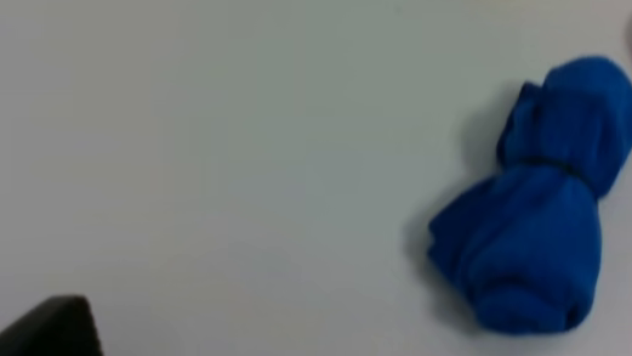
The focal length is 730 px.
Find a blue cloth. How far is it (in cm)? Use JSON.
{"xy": [517, 246], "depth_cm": 35.5}
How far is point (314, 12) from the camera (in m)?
0.51
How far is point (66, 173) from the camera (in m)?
0.42
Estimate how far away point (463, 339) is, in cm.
37.7
